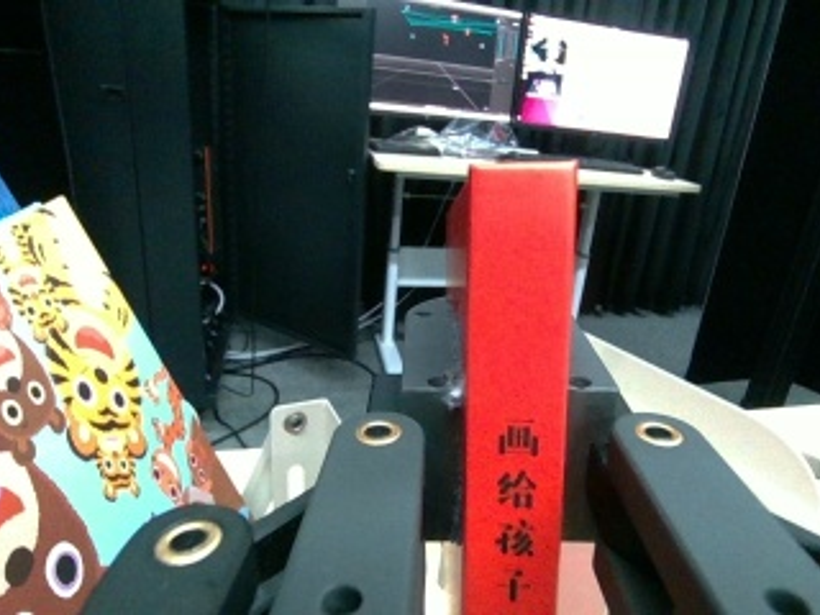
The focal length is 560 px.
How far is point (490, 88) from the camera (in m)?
1.799
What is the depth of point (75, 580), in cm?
11.9
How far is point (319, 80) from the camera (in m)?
1.482
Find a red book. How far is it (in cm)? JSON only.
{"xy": [518, 372], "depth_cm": 6.9}
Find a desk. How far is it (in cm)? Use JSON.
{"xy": [434, 167], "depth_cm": 145.6}
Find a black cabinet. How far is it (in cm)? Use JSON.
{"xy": [278, 165], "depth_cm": 163.6}
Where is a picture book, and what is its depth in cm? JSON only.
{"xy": [34, 424], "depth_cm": 12.3}
